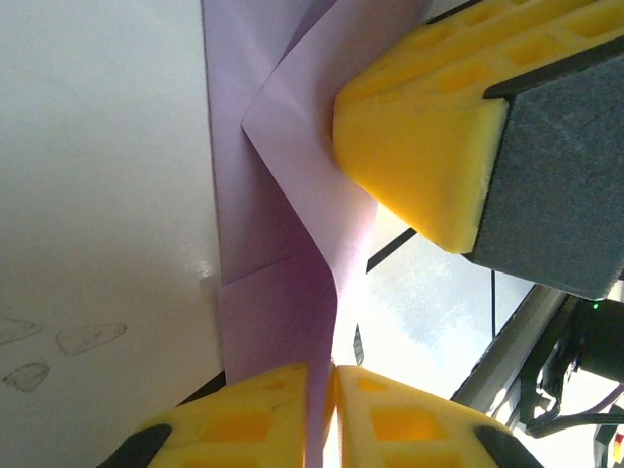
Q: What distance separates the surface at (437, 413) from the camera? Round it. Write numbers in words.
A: Seven centimetres
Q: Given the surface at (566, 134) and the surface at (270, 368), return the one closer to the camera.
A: The surface at (566, 134)
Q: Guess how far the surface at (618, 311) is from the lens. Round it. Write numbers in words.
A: Thirty centimetres
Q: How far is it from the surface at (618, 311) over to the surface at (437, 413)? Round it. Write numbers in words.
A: Thirty-two centimetres
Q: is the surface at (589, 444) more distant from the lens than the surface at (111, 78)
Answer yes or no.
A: Yes
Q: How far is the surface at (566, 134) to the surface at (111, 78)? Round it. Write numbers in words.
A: Eight centimetres
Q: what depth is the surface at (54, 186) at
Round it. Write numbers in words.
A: Six centimetres
